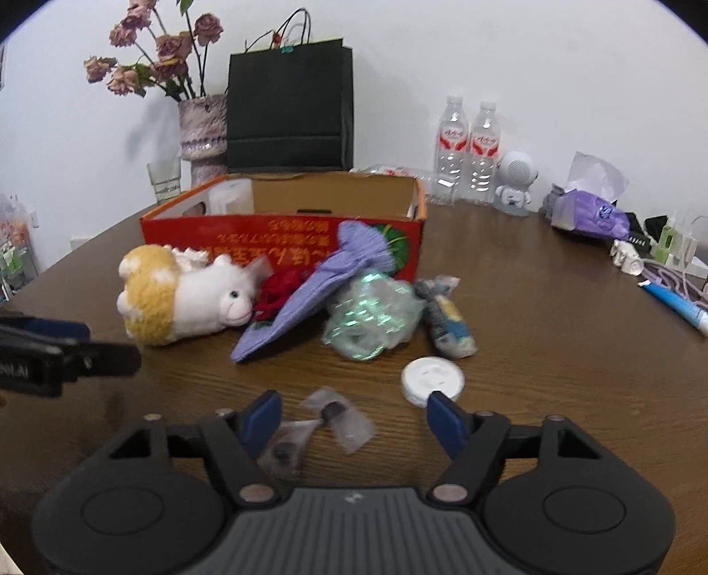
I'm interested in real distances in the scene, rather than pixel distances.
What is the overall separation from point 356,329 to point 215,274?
12.9 centimetres

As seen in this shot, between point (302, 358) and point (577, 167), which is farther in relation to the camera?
point (577, 167)

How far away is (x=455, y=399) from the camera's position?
20.9cm

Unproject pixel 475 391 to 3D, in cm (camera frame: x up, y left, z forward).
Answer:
(-5.1, -8.5, 21.9)

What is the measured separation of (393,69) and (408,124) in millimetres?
134

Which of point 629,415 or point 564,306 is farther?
point 564,306

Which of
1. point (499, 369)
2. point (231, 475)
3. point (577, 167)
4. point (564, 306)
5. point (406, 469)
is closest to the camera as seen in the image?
point (231, 475)

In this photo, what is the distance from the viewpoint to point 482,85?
0.52 meters

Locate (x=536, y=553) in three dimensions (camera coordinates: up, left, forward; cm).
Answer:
(-3.7, -2.9, 3.6)

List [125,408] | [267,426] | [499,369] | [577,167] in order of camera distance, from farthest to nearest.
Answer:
1. [577,167]
2. [499,369]
3. [125,408]
4. [267,426]

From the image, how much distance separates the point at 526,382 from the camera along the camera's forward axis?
8.82 inches

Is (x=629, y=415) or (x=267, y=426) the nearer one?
(x=267, y=426)

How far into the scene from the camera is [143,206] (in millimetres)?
849

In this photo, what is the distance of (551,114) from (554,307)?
51.9 cm

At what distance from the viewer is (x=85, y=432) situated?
16.7cm

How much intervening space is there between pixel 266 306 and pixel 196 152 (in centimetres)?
57.3

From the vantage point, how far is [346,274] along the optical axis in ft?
0.73

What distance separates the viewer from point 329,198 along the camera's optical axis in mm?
513

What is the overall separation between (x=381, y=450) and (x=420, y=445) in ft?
0.08

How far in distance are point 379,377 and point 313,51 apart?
604 mm

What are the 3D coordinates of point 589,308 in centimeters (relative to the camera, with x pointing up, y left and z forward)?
(1.3, -27.5, 31.6)

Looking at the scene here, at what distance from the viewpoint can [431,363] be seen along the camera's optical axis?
0.751 feet

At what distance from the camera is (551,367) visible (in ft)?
0.78
